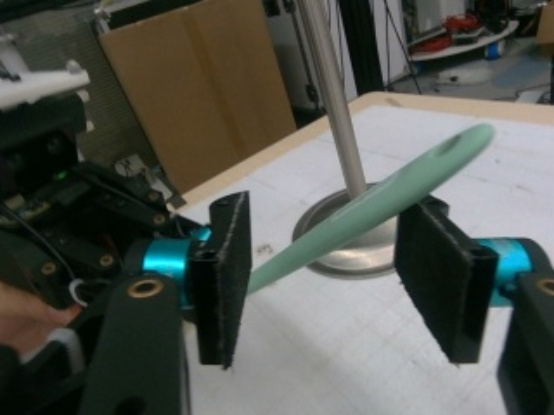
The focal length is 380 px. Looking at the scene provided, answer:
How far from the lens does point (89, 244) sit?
166mm

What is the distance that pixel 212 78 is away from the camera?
1.654m

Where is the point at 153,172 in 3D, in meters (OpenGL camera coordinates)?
(-0.767, 0.220, -2.353)

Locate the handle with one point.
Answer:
(369, 211)

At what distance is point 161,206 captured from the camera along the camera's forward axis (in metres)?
0.192

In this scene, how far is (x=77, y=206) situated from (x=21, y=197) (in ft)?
0.077

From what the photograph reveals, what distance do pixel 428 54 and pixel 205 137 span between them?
5.826 ft

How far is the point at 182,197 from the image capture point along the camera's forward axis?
1.914 ft

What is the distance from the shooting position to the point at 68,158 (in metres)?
0.192

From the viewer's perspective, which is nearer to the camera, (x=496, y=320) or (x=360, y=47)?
(x=496, y=320)

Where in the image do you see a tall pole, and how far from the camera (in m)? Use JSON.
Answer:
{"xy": [333, 95], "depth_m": 0.301}

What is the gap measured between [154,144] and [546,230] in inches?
60.19

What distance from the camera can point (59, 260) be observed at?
0.159m

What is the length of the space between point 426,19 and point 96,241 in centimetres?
330.1

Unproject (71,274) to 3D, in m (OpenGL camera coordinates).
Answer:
(-0.086, -0.028, -0.158)

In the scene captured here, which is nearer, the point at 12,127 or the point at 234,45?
the point at 12,127

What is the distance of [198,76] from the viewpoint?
5.302 ft

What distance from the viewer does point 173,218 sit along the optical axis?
0.188 m

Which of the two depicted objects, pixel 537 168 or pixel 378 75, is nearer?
pixel 537 168
